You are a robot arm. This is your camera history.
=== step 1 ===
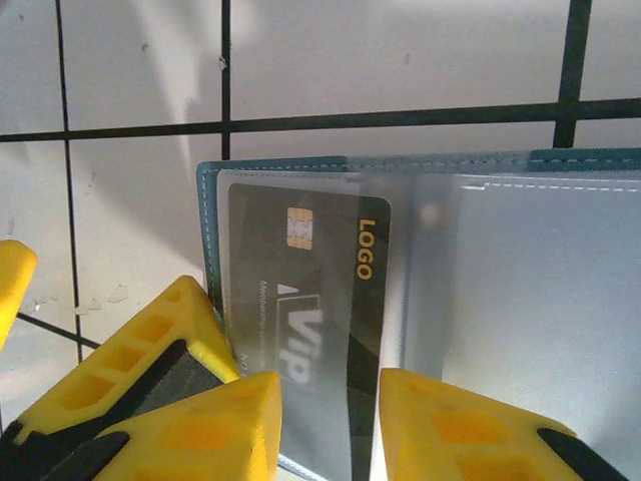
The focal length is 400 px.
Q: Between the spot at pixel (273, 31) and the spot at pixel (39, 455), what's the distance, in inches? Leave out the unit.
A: 4.9
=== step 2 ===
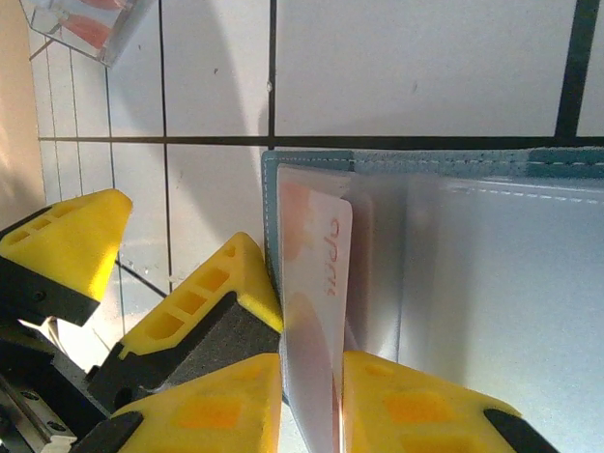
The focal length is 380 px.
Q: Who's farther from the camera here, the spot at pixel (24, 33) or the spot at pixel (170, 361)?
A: spot at pixel (24, 33)
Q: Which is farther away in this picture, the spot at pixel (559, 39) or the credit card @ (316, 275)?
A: credit card @ (316, 275)
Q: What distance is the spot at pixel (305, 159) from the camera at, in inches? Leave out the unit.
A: 5.4
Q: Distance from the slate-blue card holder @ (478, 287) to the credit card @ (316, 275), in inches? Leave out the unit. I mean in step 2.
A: 1.7
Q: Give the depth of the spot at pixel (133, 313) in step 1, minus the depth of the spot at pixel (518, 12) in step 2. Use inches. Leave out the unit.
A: 3.5
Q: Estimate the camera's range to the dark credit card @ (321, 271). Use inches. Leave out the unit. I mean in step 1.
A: 4.3
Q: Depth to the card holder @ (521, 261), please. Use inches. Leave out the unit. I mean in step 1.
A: 3.4
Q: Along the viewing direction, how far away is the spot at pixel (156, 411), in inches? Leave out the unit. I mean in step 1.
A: 2.8
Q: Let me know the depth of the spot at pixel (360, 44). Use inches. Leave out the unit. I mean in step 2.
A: 4.6
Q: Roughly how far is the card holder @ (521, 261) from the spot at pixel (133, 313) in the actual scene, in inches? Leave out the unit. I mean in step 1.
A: 6.1
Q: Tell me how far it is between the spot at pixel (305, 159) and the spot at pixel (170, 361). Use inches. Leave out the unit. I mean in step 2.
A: 3.1
